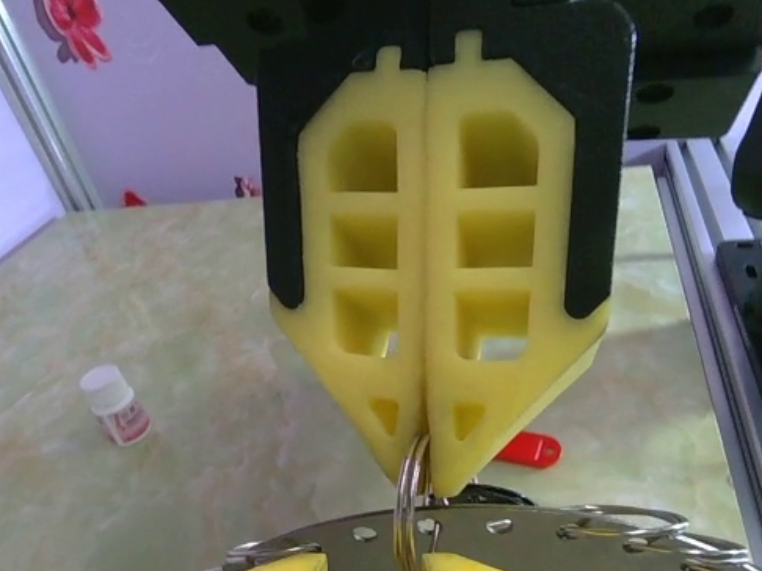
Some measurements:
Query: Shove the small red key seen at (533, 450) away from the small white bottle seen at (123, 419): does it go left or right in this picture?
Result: Right
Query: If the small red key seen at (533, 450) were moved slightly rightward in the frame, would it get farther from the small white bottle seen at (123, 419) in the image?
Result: Yes
